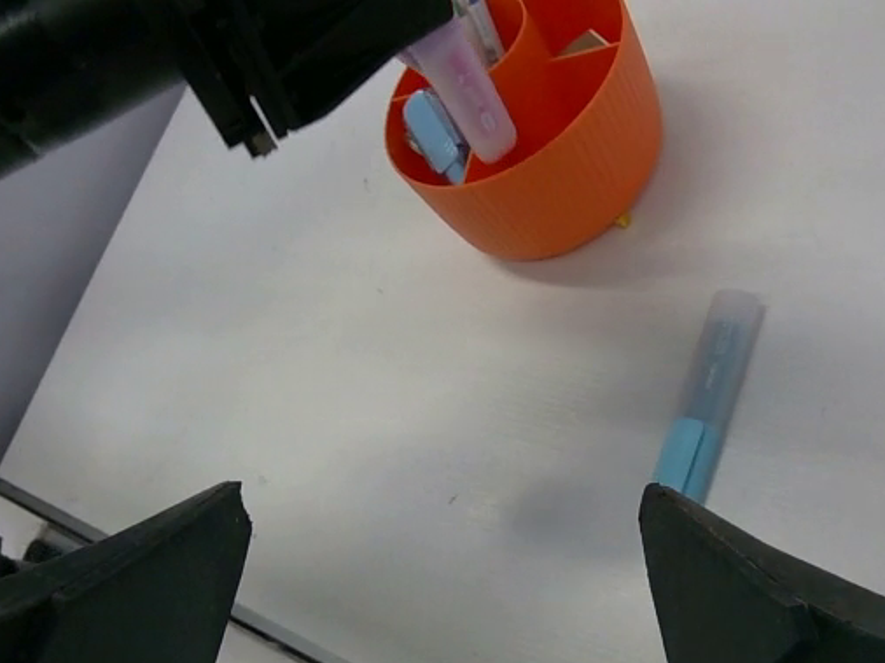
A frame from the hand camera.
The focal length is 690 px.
[INFO] tool tip to the orange container located at (567,167) (mm): 250
[INFO] the blue marker located at (707,394) left or right of hand: right
[INFO] TCP approach distance the blue marker located at (707,394) (mm): 142
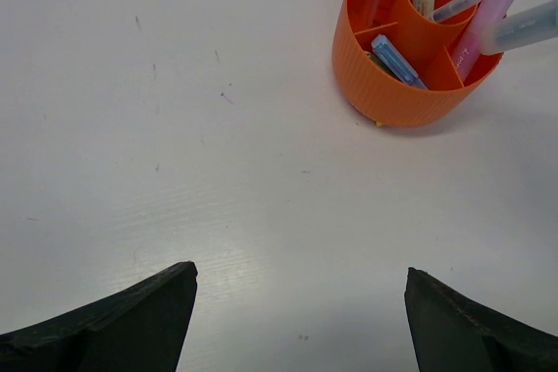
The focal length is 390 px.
[INFO] tool tip to the blue marker located at (548,20) (mm): 254
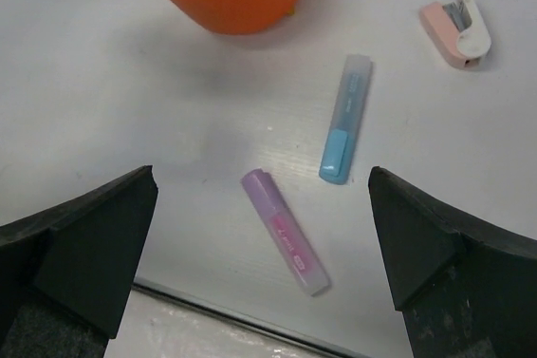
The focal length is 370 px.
[INFO] tool tip to the pink marker located at (285,232) (mm): 190
